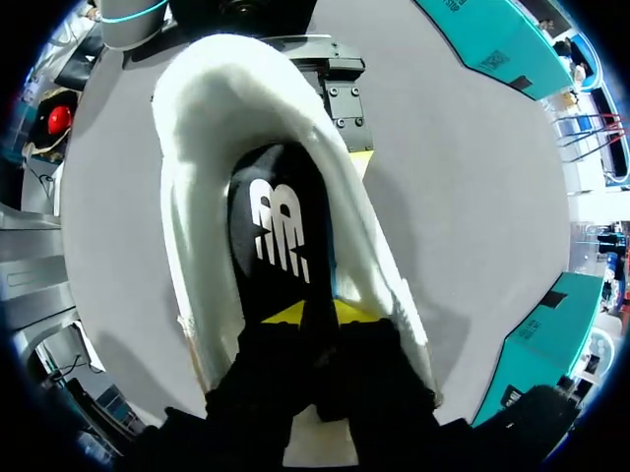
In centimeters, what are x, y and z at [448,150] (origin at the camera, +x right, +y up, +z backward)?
(12.7, 7.4, -16.4)

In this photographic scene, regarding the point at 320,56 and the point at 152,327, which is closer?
the point at 320,56

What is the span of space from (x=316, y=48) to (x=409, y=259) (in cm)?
16.6

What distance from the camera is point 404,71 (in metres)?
0.160

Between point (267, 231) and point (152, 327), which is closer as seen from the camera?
point (267, 231)

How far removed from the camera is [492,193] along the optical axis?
0.560 ft

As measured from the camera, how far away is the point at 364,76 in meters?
0.156

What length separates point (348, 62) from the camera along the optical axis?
0.092 metres

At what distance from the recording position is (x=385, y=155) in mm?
158

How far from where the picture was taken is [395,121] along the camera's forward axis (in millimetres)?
159

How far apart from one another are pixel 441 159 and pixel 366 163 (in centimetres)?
10.1

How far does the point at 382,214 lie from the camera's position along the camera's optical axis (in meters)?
0.158

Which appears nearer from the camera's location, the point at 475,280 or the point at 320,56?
the point at 320,56

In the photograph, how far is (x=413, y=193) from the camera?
0.160 metres

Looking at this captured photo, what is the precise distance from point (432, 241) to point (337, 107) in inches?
5.24

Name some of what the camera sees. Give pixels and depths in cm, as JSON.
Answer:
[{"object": "black insole", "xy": [276, 226], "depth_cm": 11.5}]

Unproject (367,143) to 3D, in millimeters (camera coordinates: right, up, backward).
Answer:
(29, 49, -113)

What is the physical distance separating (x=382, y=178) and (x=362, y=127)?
0.056 meters
